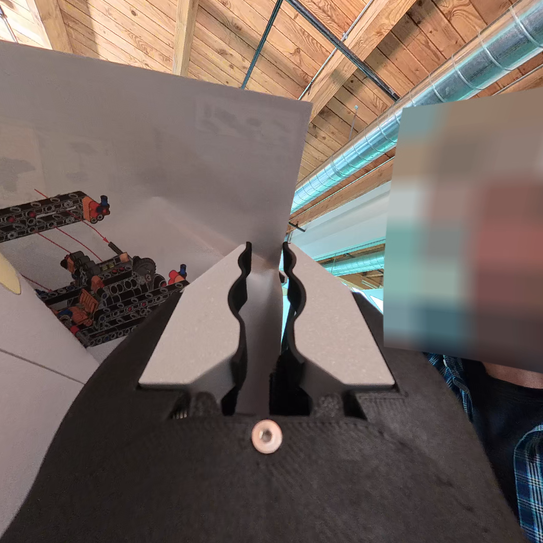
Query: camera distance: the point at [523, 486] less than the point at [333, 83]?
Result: Yep
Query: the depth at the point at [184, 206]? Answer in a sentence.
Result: The distance between the camera and the point at [184, 206] comes out to 140mm.
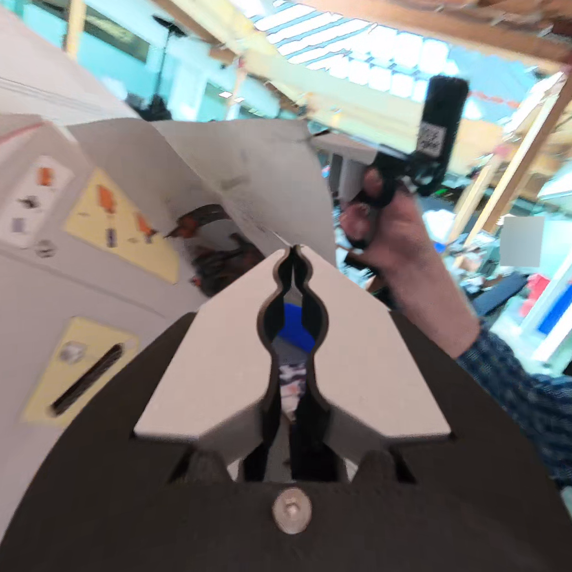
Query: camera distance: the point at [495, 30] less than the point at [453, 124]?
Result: Nope
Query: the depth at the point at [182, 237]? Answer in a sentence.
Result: The distance between the camera and the point at [182, 237] comes out to 248mm.
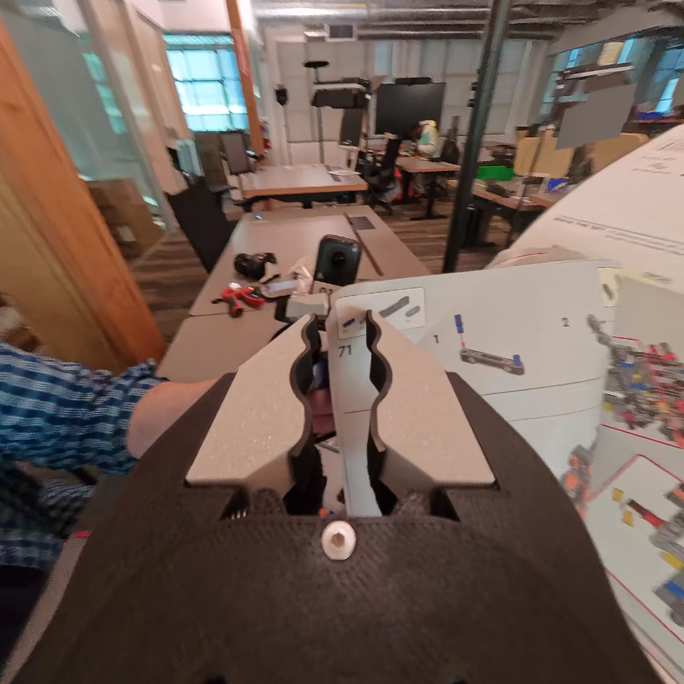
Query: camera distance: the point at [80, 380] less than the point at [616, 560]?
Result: Nope
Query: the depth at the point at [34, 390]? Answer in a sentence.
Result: The distance between the camera and the point at [34, 390] comes out to 321mm.
